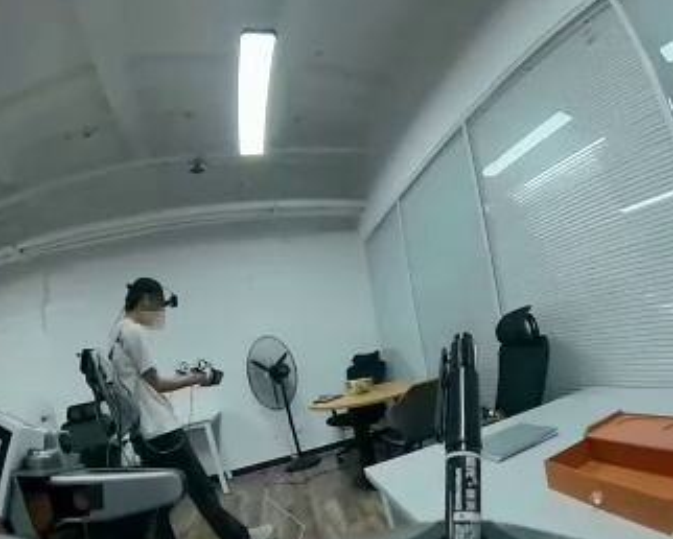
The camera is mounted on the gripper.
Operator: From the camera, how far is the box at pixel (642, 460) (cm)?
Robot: 27.6
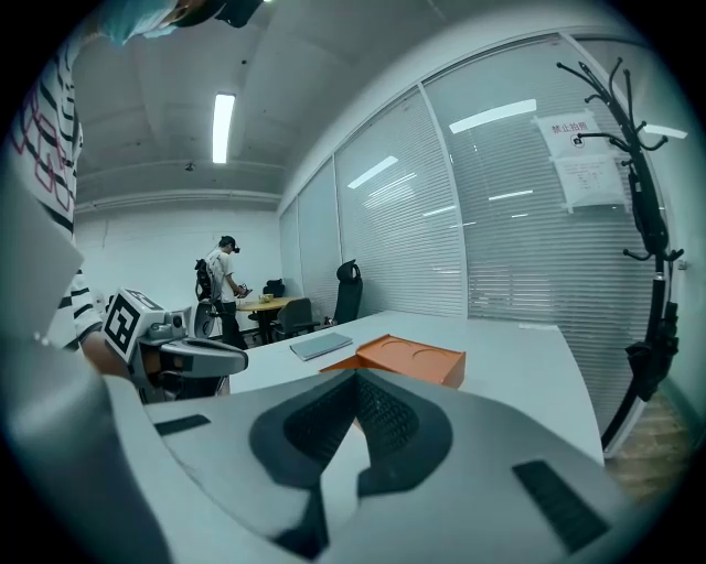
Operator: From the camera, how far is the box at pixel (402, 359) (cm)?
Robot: 37.5
